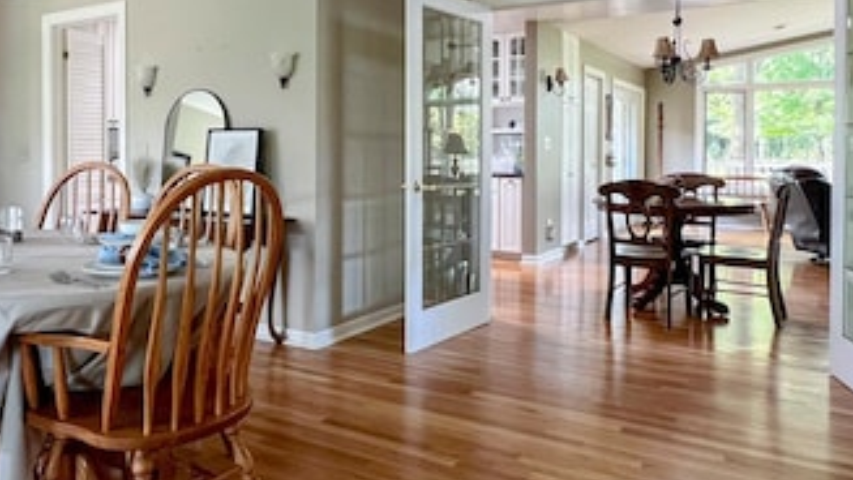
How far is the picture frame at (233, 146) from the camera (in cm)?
434.8
